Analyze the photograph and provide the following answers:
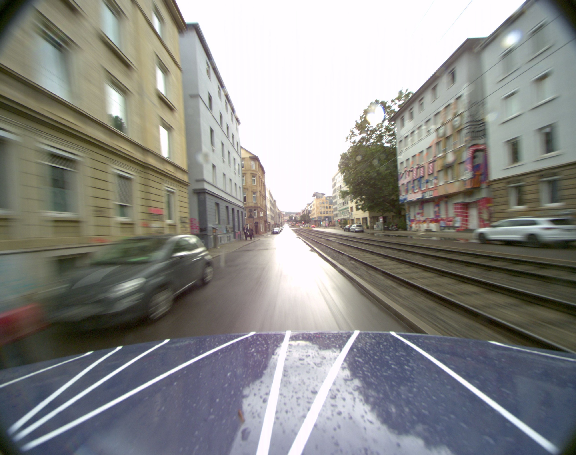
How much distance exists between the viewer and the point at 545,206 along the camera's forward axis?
43.1 feet

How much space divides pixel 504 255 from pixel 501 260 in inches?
101

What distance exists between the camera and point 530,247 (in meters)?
10.5

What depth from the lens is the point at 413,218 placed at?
30401 mm

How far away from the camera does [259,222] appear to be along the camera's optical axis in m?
46.6

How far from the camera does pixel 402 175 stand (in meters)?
30.3

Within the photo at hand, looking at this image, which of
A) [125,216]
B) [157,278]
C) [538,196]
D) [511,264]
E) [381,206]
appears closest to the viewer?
[157,278]

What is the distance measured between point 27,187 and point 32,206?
46 cm

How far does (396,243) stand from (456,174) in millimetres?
12584

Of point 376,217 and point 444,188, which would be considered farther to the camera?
point 376,217

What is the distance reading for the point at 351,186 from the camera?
120 feet

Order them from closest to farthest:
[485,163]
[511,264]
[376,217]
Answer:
1. [511,264]
2. [485,163]
3. [376,217]

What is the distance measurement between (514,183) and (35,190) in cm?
2460

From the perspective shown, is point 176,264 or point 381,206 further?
point 381,206

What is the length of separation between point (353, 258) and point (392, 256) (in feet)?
6.05

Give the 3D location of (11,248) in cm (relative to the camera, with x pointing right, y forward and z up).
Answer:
(-634, 462, -42)

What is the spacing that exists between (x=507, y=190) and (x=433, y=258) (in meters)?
13.2

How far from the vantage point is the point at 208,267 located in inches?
237

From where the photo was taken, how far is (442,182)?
910 inches

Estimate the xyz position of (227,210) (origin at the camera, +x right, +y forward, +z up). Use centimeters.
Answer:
(-659, 2165, 204)

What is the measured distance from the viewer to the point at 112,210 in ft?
24.1

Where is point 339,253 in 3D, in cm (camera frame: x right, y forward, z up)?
(277, 1121, -132)

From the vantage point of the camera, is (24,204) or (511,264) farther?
(511,264)
